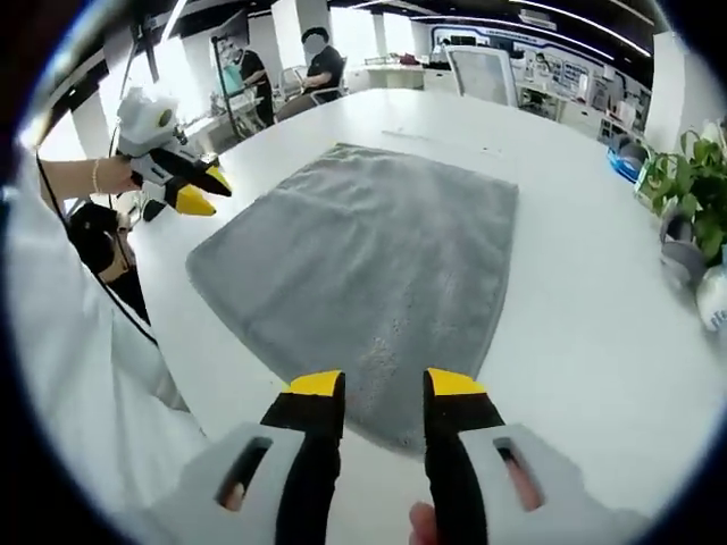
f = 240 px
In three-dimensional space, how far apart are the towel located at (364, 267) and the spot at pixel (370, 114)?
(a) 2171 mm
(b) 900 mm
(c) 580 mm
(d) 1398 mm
(c)

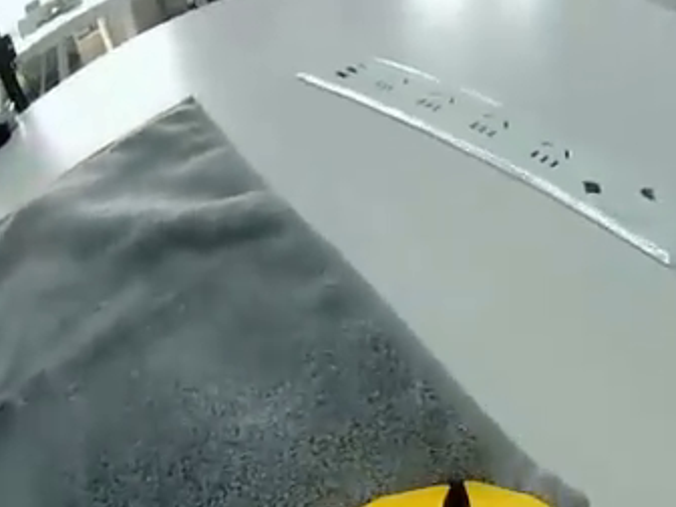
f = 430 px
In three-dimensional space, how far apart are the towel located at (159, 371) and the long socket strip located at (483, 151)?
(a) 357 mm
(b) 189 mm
(b)

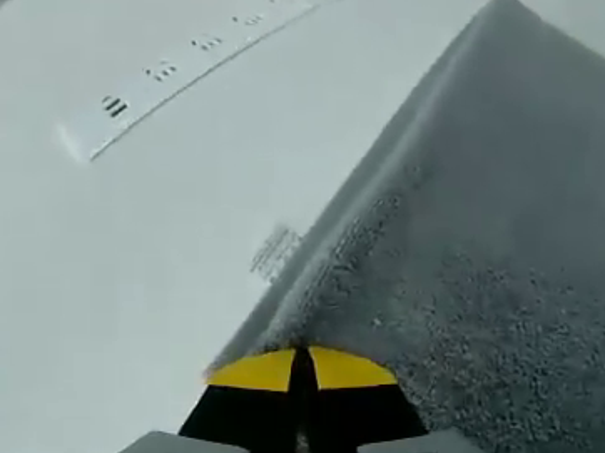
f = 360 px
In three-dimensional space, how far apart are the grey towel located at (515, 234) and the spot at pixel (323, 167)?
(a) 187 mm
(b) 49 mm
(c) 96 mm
(c)

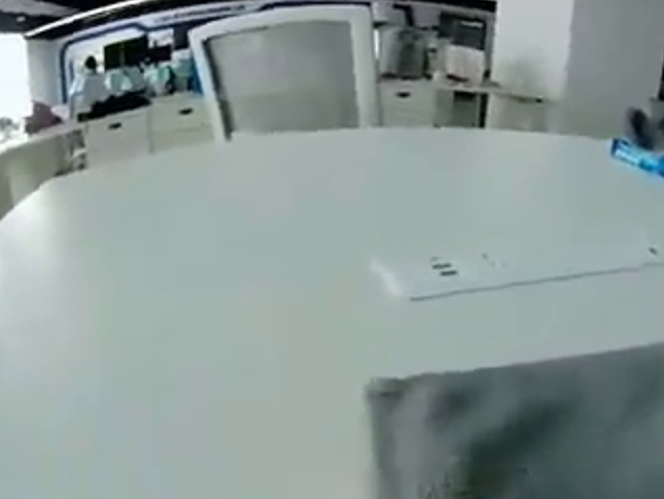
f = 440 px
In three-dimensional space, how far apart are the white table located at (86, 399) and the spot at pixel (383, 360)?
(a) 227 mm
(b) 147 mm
(b)

